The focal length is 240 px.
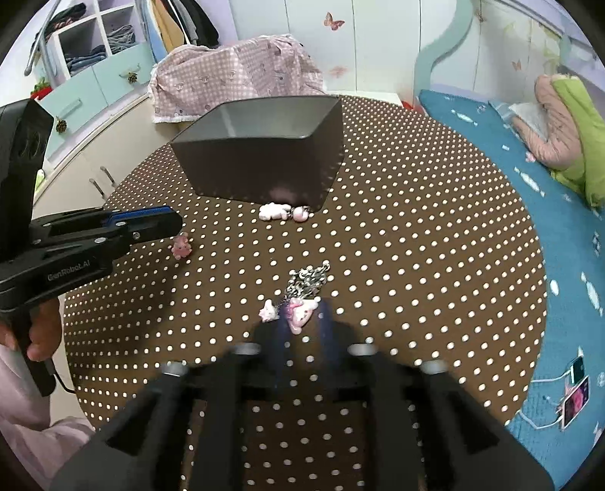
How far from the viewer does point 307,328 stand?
5.28 inches

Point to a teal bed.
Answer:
(561, 242)

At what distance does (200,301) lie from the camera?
154 mm

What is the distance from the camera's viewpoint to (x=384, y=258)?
0.509ft

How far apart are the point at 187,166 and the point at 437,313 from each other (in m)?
0.24

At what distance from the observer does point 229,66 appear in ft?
2.18

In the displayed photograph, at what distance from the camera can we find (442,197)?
0.18 m

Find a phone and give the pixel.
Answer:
(574, 398)

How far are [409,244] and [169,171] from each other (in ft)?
1.02

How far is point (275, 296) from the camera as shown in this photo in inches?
5.88

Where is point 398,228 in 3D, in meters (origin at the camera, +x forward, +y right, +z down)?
(0.169, 0.073, -0.013)

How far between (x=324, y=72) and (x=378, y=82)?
1.155ft

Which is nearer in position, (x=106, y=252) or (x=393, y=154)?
(x=106, y=252)

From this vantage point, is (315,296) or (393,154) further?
(393,154)

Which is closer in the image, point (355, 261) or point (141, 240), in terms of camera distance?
point (141, 240)

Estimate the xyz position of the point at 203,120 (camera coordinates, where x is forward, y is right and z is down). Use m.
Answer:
(0.202, -0.101, -0.128)

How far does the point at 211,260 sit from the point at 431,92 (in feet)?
5.07

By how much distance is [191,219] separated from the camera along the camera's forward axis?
20.8 centimetres

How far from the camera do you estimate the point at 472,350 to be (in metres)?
0.10
